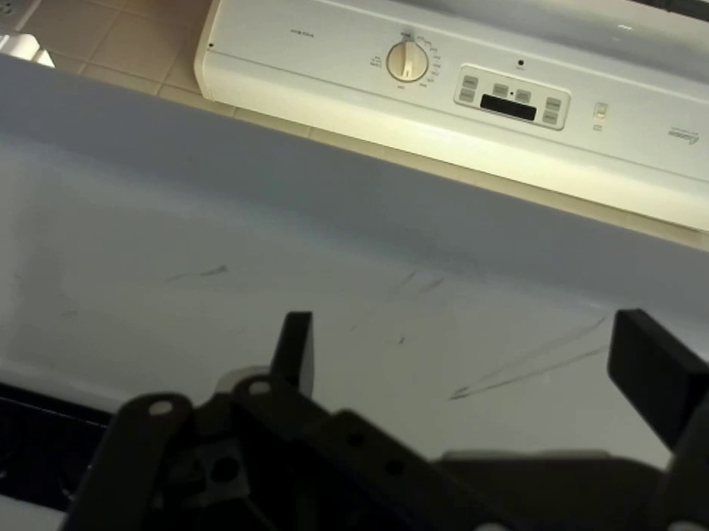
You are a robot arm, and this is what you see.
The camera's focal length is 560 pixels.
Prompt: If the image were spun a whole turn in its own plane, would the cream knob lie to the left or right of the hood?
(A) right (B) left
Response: A

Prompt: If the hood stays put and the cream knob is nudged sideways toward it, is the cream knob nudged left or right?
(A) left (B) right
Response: A

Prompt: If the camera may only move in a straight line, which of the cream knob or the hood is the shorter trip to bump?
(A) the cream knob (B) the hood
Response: B

